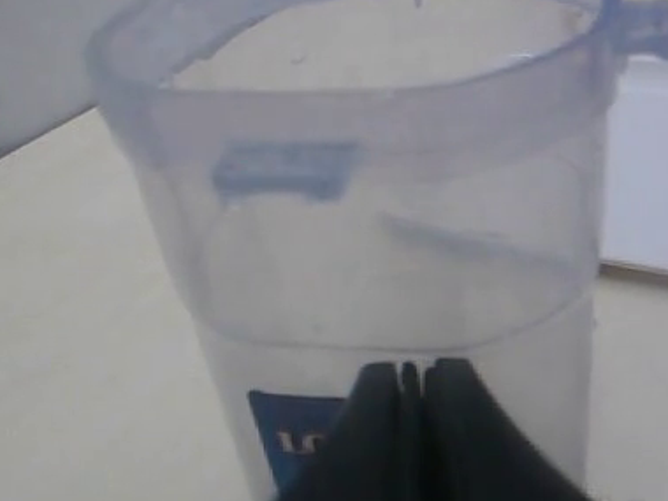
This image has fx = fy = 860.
Input: The surface at [366, 496] is less than 10 centimeters from camera, true?
Output: yes
Input: What's the z-distance of the surface at [36, 391] from the camera in centimeters?
Output: 32.7
Input: How much more distant from the viewpoint is the surface at [4, 129] than the surface at [347, 428] in centimeters?
Output: 45.8
Input: Now determine: the surface at [83, 27] or the surface at [600, 289], which is farther from the camera?
Output: surface at [83, 27]
